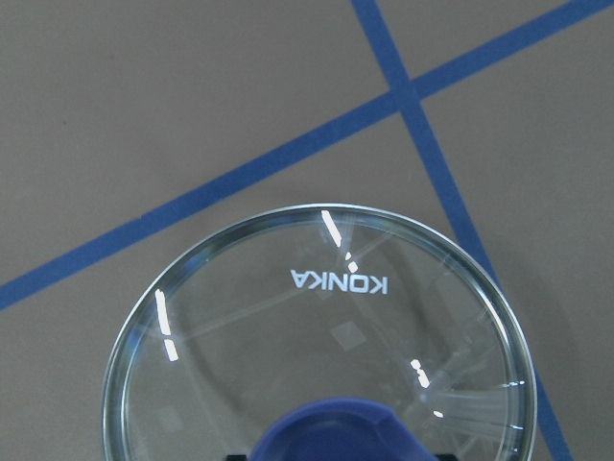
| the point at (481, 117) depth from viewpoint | 21 cm |
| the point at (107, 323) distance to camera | 21 cm |
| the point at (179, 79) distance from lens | 20 cm |
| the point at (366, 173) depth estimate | 21 cm |
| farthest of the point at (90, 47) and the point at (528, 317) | The point at (528, 317) |
